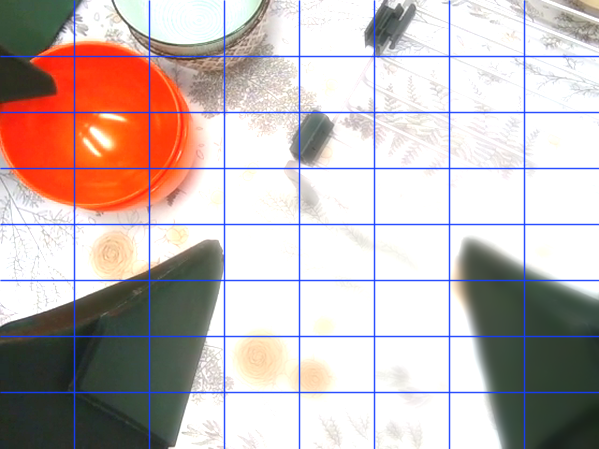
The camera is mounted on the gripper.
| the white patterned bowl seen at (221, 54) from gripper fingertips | 215 mm |
